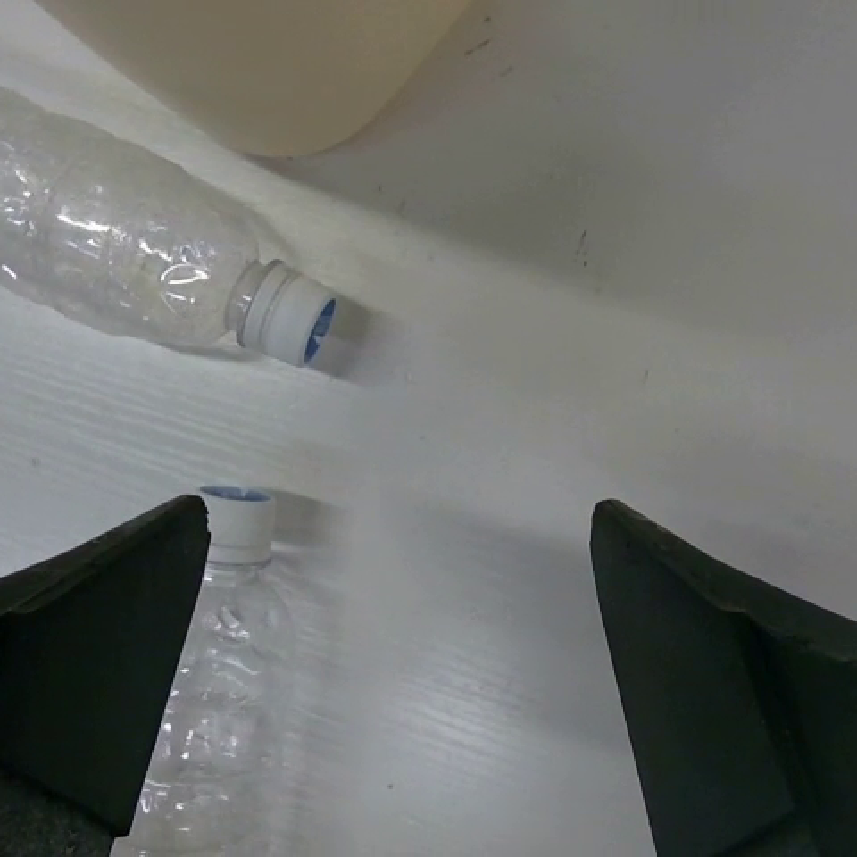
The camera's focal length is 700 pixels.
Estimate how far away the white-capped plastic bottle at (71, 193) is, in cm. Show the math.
True span ≈ 7.1 cm
Opposite edges: (26, 296), (100, 131)
Span in the image = √((100 - 26)² + (296 - 131)²) = 181 px
Distance from the camera = focal length × true span / span in the image = 700 × 7.1 / 181 = 27.5 cm
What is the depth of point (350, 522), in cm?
27.6
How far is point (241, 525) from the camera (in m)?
0.27
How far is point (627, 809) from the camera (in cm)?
27.6
